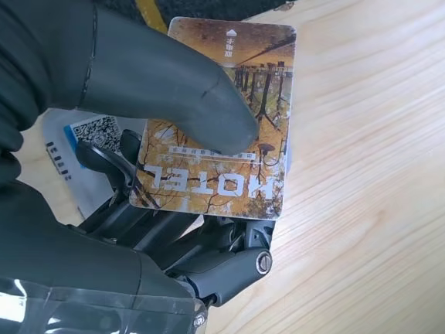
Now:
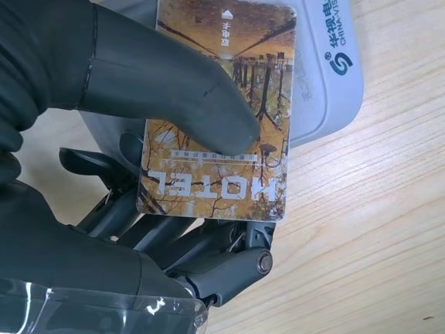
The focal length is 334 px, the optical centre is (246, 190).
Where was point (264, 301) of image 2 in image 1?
out of view
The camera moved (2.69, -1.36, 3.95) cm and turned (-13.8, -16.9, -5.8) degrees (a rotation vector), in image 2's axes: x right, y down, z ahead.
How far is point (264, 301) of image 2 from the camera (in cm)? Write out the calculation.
Match in image 1: out of view, so can't triangulate
Depth by eye ≈ 22.9 cm
